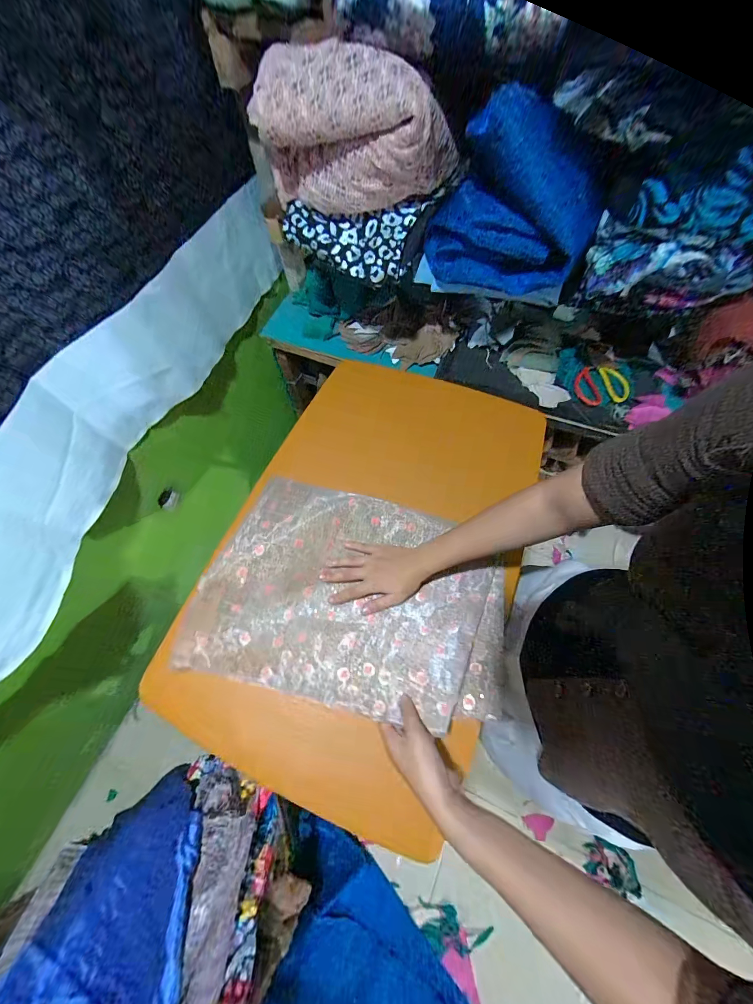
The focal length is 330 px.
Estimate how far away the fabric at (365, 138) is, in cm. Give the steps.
Edges: (250, 124), (448, 125)
True size ~ 32.1 cm
Apparent size = sqrt((448 - 250)**2 + (125 - 124)**2) = 198 px
Distance = focal length * true size / apparent size = 330 * 32.1 / 198 = 53.5 cm
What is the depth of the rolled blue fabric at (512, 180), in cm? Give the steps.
Edges: (534, 91), (456, 291)
True size ~ 34.9 cm
Apparent size = sqrt((534 - 456)**2 + (291 - 91)**2) = 215 px
Distance = focal length * true size / apparent size = 330 * 34.9 / 215 = 53.6 cm
